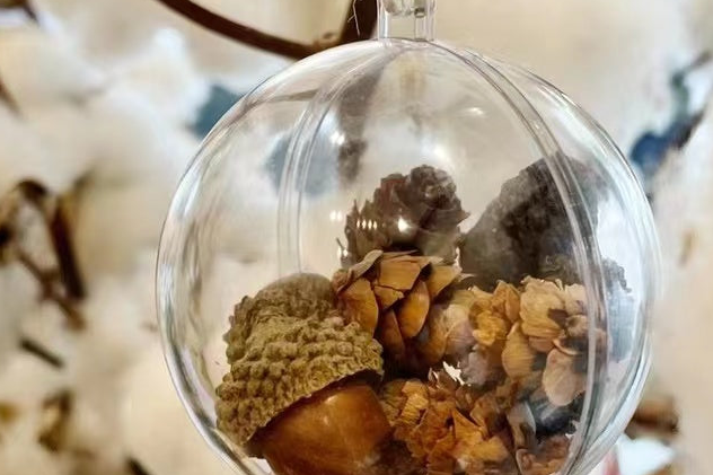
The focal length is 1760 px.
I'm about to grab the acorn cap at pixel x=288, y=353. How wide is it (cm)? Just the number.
2.2
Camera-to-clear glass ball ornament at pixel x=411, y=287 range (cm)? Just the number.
23.4
